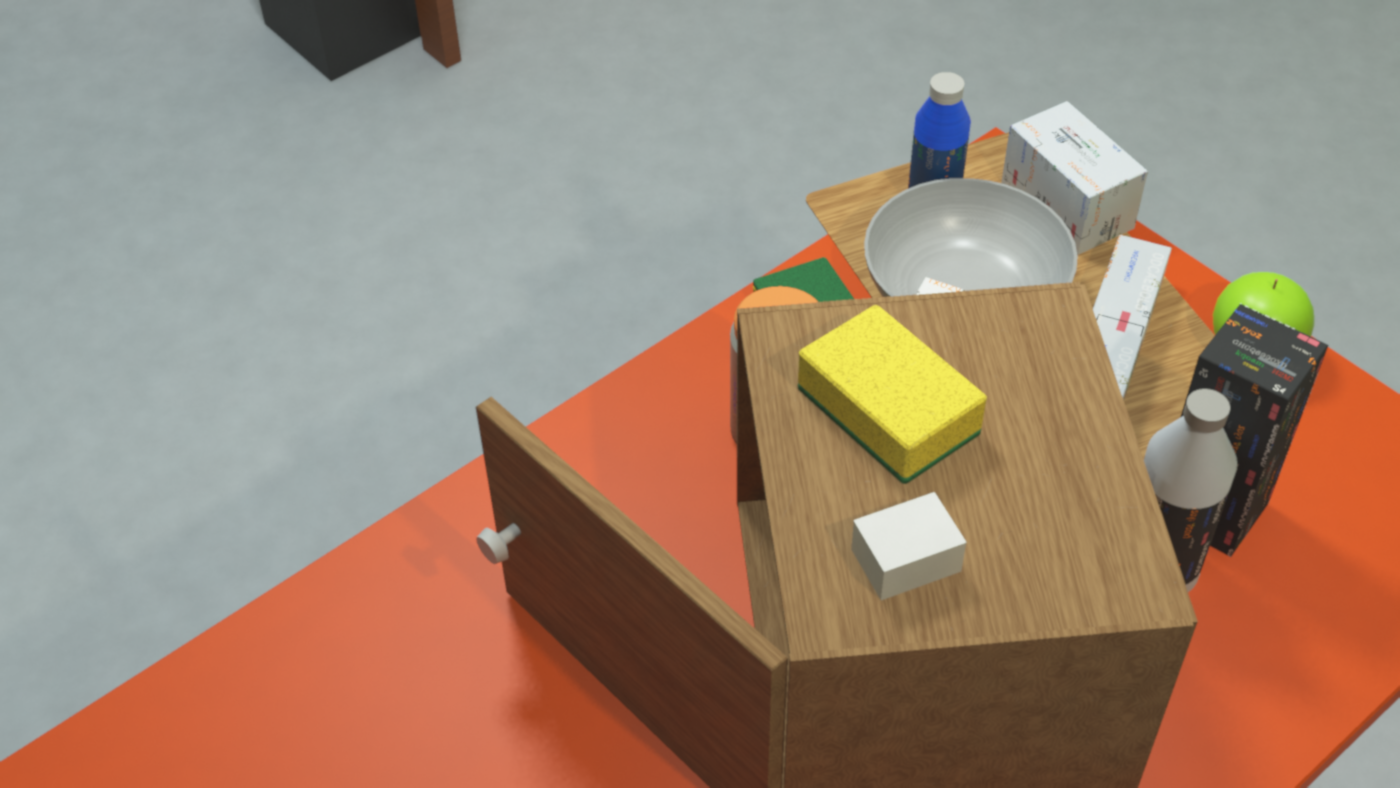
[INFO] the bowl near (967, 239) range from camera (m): 1.6
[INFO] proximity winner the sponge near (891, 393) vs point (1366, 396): sponge near (891, 393)
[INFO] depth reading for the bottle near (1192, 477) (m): 1.3
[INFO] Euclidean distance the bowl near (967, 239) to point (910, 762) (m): 0.6
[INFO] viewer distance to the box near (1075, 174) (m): 1.6
